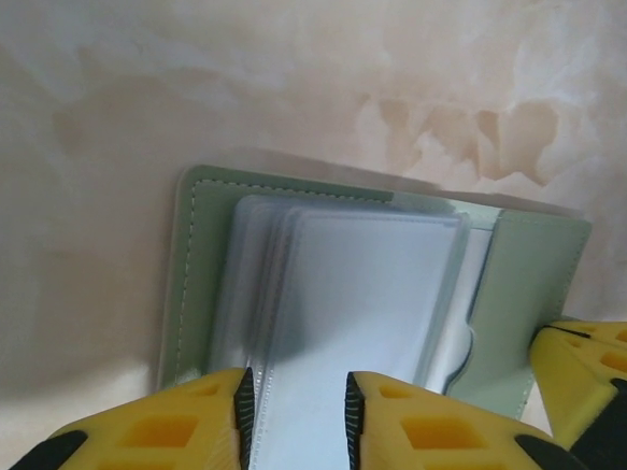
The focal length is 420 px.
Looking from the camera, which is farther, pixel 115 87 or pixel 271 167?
pixel 271 167

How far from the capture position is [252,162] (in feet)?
0.322

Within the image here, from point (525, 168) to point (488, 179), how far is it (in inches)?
0.70

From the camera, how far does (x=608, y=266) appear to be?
19.4 cm

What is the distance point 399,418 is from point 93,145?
75 mm

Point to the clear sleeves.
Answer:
(369, 286)

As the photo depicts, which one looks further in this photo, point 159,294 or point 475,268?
point 475,268

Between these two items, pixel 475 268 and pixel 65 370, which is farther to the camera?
pixel 475 268

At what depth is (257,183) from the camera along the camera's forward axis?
0.099m

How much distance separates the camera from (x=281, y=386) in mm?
103

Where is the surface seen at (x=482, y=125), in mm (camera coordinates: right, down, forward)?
(51, -33, 130)

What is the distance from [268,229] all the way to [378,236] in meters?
0.028

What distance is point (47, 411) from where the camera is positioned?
0.300 feet

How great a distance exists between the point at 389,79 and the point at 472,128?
3.5 cm

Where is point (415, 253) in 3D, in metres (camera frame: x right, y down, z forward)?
(0.027, 0.005, 0.115)

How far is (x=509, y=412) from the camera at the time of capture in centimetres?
18.5

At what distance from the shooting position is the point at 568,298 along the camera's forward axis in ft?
0.610

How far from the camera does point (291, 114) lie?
99 millimetres
